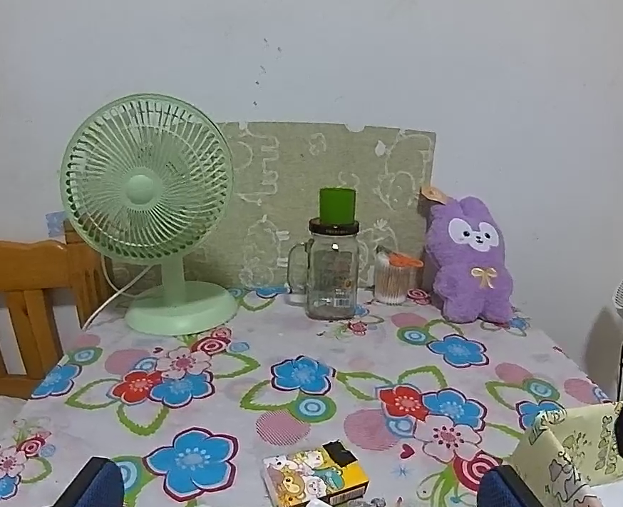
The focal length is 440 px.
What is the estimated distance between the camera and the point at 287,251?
0.753 meters

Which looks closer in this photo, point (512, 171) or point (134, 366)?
point (134, 366)

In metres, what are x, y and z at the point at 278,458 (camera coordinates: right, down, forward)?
(-0.026, 0.160, 0.318)

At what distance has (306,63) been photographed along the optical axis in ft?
2.200

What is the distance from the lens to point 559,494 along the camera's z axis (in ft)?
0.675

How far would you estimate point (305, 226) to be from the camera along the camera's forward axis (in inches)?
29.30

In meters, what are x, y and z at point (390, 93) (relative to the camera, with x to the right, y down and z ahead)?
(0.130, -0.270, 0.693)

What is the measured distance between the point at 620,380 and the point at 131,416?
2.857 ft

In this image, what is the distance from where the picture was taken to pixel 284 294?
732mm

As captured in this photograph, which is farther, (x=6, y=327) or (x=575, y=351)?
(x=575, y=351)

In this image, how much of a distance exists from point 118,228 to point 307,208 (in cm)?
33.3

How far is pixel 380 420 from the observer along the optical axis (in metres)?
0.406

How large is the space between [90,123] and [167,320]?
288 mm

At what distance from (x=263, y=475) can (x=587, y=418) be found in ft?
0.871

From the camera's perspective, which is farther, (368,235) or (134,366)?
(368,235)

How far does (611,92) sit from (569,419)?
2.516 feet

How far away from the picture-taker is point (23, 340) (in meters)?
0.716

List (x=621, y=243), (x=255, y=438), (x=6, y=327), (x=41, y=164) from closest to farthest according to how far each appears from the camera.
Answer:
1. (x=255, y=438)
2. (x=41, y=164)
3. (x=6, y=327)
4. (x=621, y=243)

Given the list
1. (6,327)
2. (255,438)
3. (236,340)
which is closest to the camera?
(255,438)

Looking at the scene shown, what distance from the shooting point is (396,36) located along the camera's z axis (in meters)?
0.666

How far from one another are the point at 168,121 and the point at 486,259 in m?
0.494

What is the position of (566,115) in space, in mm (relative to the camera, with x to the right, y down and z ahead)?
(481, -286, 713)

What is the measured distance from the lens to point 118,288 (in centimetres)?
73.9
